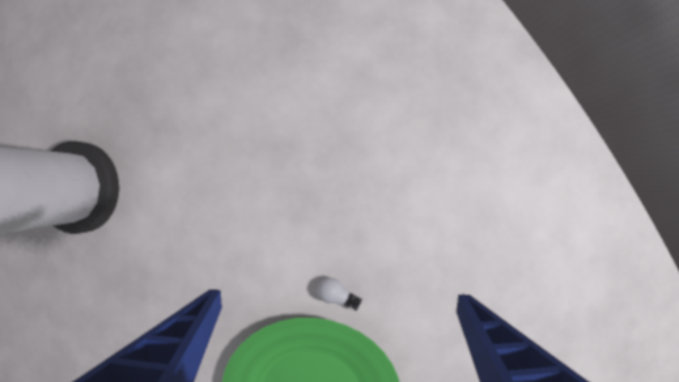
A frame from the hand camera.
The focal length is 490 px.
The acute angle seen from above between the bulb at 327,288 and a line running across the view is 27°.
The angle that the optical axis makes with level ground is 89°.
